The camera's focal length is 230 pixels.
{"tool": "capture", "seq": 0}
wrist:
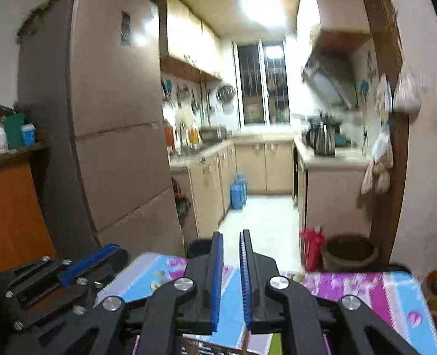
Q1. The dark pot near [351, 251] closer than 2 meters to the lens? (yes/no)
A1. yes

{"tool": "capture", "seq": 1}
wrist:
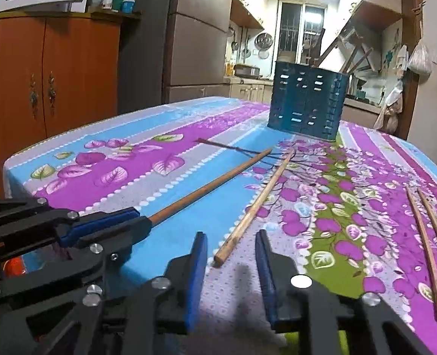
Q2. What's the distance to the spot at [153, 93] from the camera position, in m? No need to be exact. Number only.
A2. 1.0

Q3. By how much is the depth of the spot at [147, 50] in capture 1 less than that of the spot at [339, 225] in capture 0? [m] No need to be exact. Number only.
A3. 0.5

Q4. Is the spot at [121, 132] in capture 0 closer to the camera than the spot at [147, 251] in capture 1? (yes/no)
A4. no

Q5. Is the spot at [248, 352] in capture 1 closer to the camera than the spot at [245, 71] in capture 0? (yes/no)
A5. yes

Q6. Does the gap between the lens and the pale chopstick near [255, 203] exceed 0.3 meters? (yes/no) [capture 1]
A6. no

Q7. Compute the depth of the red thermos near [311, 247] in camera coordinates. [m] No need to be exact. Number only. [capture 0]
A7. 1.4

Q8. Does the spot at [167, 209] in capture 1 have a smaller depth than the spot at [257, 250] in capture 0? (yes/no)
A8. yes

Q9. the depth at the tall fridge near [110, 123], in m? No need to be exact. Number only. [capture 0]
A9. 0.8

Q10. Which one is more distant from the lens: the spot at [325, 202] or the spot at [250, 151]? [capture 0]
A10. spot at [250, 151]

